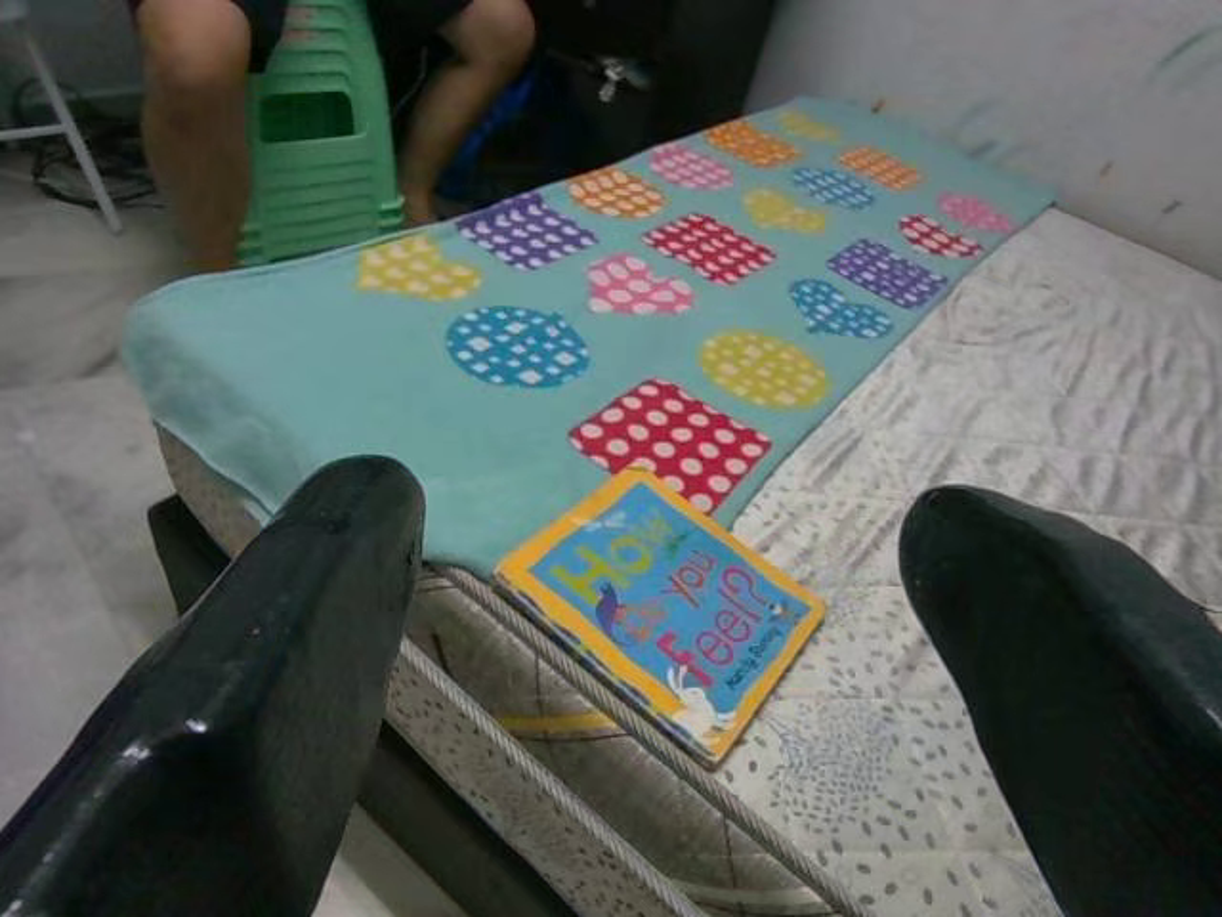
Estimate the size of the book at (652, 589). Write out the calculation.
Actual span ≈ 18.7 cm
Edge pixels: (563, 515), (771, 689)
Span in pixels = √((771 − 563)² + (689 − 515)²) = 271 px
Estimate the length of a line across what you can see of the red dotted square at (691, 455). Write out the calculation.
Actual span ≈ 13.2 cm
Edge pixels: (606, 407), (737, 481)
Span in pixels = √((737 − 606)² + (481 − 407)²) = 150 px
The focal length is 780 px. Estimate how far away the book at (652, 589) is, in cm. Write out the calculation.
Depth = focal length × actual span / span in pixels = 780 × 18.7 / 271 = 53.8 cm
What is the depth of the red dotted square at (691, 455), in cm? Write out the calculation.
Depth = focal length × actual span / span in pixels = 780 × 13.2 / 150 = 68.6 cm
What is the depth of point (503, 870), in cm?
61.3
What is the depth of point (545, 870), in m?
0.58
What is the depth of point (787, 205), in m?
1.10
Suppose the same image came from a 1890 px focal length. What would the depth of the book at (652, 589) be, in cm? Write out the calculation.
Depth = focal length × actual span / span in pixels = 1890 × 18.7 / 271 = 130.4 cm
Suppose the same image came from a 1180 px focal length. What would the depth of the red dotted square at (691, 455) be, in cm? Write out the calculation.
Depth = focal length × actual span / span in pixels = 1180 × 13.2 / 150 = 103.8 cm
